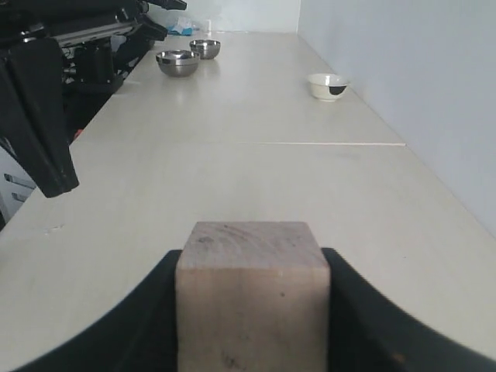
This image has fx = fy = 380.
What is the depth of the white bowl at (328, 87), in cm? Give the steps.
Actual size ~ 10.1 cm
Edges: (310, 87), (346, 87)
Size in pixels = 346 - 310 = 36 px
Distance = focal length * actual size / size in pixels = 380 * 10.1 / 36 = 106.6 cm
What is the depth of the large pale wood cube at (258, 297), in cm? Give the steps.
Actual size ~ 3.8 cm
Edges: (177, 297), (328, 297)
Size in pixels = 328 - 177 = 151 px
Distance = focal length * actual size / size in pixels = 380 * 3.8 / 151 = 9.6 cm
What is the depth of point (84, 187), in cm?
65.1
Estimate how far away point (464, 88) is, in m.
0.65
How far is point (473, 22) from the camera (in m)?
0.63
